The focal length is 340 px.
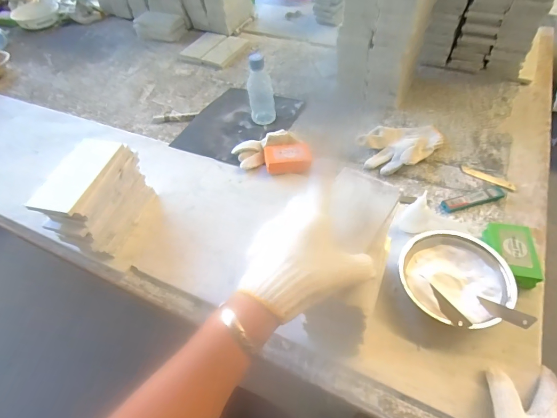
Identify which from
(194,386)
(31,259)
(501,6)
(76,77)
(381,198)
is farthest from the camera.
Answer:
(31,259)

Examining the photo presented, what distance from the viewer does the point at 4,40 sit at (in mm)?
1130

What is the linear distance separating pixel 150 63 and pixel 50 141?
397mm

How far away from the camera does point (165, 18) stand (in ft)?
3.649

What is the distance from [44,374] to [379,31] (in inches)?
59.30

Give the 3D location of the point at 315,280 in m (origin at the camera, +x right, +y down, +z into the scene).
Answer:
(0.032, 0.063, 0.299)

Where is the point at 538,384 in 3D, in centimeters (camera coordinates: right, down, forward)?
(32.2, 21.8, 42.3)

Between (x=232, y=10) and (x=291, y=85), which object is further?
(x=232, y=10)

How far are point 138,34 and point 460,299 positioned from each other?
120.7cm

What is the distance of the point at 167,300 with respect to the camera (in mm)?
564

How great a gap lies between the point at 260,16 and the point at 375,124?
647mm

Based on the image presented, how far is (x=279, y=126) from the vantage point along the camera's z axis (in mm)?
814

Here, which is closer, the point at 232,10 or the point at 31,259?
the point at 232,10

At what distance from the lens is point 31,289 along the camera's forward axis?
1.384 metres

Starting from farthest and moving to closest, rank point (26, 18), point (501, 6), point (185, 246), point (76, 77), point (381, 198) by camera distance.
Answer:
point (26, 18) → point (76, 77) → point (501, 6) → point (185, 246) → point (381, 198)

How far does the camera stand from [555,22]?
5.183ft

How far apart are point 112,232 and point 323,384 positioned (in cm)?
41.5

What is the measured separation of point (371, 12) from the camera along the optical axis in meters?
0.688

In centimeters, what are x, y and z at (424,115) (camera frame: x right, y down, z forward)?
(33.7, -21.5, 78.9)

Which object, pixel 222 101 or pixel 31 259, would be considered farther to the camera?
pixel 31 259

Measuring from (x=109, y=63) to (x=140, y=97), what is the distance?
23.6cm

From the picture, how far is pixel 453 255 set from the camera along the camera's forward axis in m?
0.529

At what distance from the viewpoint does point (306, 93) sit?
0.908 m
